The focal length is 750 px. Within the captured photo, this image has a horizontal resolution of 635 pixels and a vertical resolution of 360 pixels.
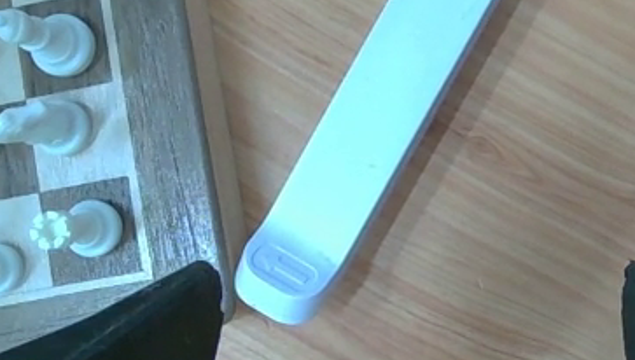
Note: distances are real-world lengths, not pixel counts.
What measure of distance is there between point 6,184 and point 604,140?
19.6cm

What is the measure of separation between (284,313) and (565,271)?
0.305 ft

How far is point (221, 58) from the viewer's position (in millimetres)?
274

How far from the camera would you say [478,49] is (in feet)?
0.83

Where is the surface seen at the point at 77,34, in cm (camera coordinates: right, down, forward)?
(-7.3, -4.6, 25.1)

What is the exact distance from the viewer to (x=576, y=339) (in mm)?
241

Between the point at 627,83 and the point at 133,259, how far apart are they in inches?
6.73

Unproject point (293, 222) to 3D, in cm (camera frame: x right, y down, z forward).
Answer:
(-0.7, 1.4, 24.5)

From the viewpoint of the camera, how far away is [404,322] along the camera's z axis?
0.26 m

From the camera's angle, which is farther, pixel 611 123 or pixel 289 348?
pixel 289 348

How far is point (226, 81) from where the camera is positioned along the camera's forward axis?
0.27m

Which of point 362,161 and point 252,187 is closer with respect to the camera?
point 362,161

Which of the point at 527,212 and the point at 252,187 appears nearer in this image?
the point at 527,212

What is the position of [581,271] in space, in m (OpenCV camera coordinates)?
(0.088, 0.031, 0.241)

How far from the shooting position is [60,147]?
25.2cm

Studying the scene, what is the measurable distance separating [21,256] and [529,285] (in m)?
0.17

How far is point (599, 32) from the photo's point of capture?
0.795ft

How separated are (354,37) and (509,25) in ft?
0.18

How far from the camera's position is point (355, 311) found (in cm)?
25.9

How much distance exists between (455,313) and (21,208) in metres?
0.14

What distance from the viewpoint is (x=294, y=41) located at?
0.27 metres
